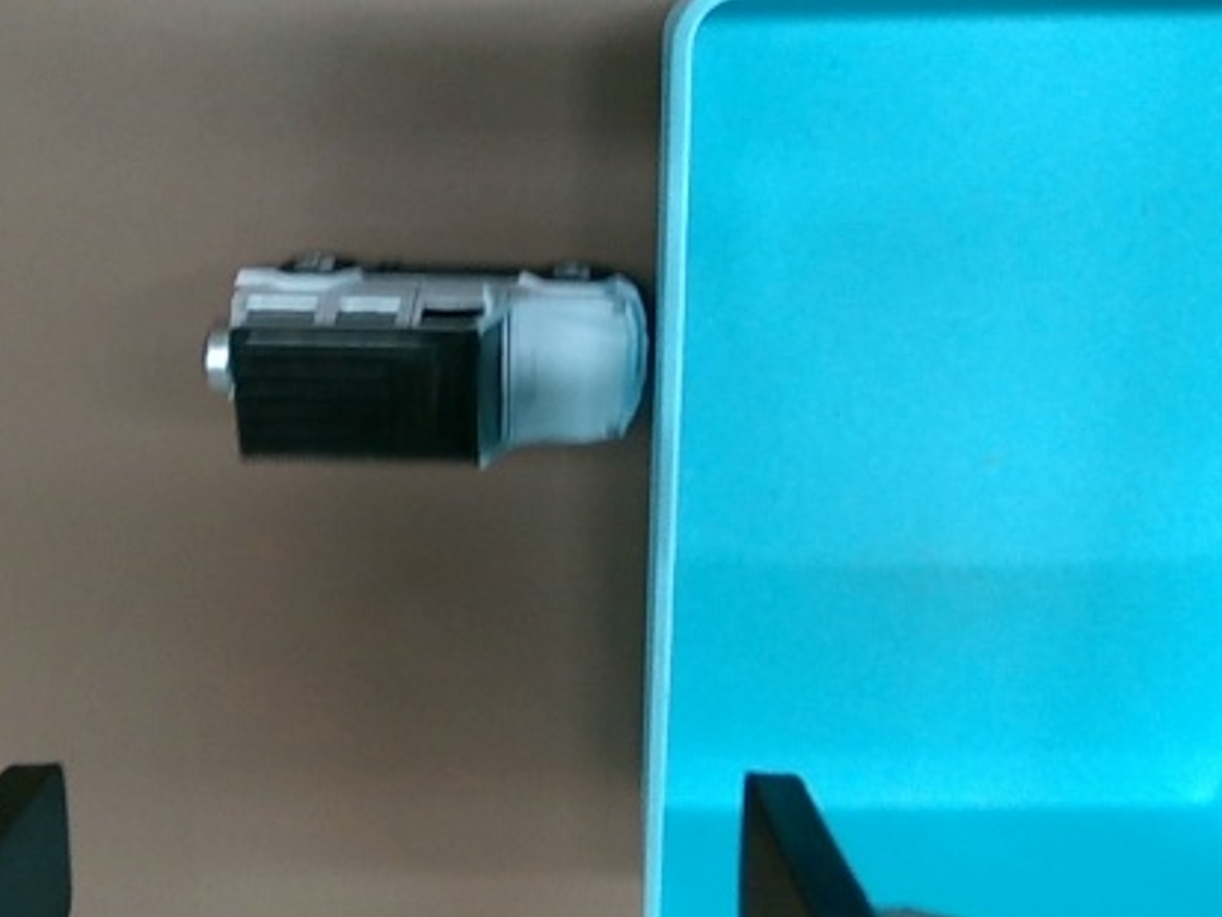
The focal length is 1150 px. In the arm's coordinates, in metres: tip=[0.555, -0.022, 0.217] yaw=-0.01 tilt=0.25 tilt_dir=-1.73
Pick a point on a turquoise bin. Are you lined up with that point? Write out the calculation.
Turquoise bin: pixel (1048, 378)
Spot straight below the gripper: (467, 381)
Gap right in the image ~ 0.186 m
Gap up in the image ~ -0.017 m
Image right, in the arm's axes = (cos(yaw), sin(yaw)) = (cos(-0.01), sin(-0.01)) = (1.000, -0.010)
Image up, in the arm's axes = (-sin(yaw), cos(yaw)) = (0.010, 1.000)
Move = gap right * image right + gap up * image up = 0.186 * (1.000, -0.010) + (-0.017) * (0.010, 1.000) = (0.186, -0.019) m
Goal = tip + move = (0.555, -0.022) + (0.186, -0.019) = (0.741, -0.041) m
Length of the move = sqrt(0.186**2 + (-0.019)**2) = 0.187 m
Lined up (within 0.02 m)? 0.187 >= 0.02, so no
